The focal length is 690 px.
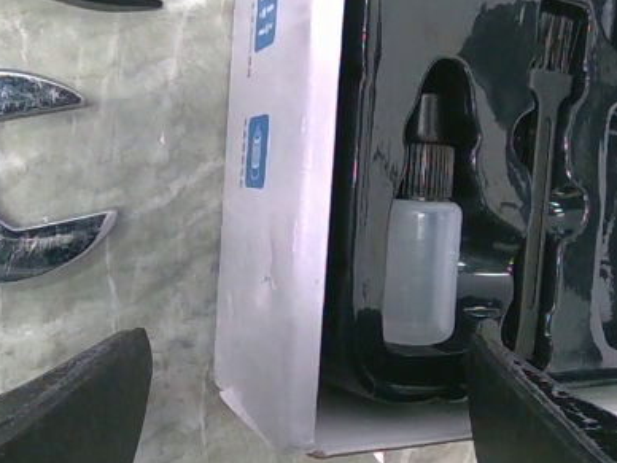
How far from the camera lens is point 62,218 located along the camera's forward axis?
0.550 ft

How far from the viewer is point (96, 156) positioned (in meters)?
0.17

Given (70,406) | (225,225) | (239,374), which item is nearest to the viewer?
(70,406)

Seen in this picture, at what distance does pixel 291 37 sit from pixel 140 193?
0.202ft

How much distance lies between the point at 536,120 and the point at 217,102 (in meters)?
0.08

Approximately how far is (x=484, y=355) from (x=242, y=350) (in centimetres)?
5.4

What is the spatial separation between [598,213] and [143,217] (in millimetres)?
112

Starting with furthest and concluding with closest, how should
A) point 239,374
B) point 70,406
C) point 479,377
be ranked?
1. point 239,374
2. point 479,377
3. point 70,406

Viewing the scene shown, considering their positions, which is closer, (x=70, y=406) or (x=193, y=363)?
(x=70, y=406)

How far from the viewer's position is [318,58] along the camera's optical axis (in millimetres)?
125

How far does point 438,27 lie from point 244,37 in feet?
0.16

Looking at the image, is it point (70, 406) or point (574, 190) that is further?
point (574, 190)

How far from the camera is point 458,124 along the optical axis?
0.15m

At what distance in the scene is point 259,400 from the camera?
141 millimetres

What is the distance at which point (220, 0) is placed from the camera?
0.18 meters

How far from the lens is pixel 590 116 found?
0.529 feet

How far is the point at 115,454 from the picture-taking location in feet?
0.41

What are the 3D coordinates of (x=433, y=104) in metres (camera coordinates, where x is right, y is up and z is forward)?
(0.026, 0.027, 0.145)

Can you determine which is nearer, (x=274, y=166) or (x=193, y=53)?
(x=274, y=166)

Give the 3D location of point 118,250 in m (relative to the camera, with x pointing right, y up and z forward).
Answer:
(-0.047, -0.005, 0.173)

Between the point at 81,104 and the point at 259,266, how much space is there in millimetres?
61

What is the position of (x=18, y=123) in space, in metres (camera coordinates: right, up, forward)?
(-0.067, 0.025, 0.163)

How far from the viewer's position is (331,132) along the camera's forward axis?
127mm
